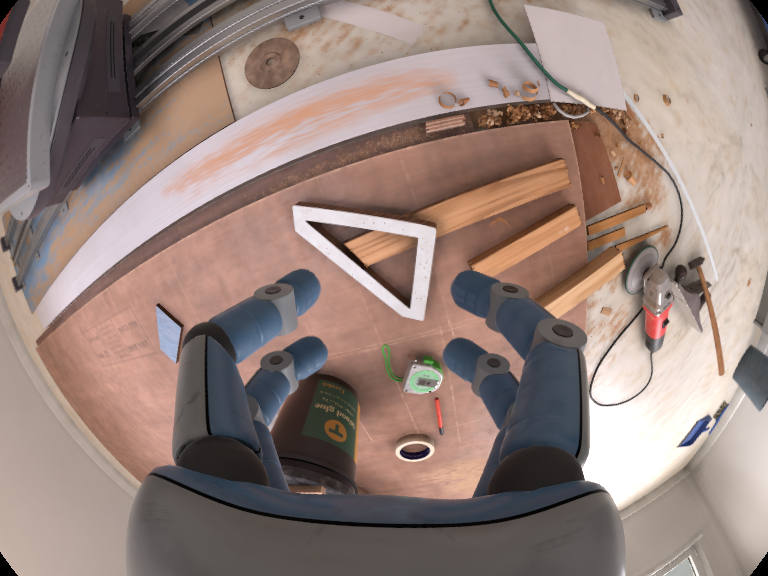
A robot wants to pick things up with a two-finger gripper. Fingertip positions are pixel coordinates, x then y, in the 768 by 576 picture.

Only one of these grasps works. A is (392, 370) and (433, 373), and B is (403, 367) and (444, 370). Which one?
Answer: B

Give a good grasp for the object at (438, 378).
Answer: [[400, 369], [445, 371]]

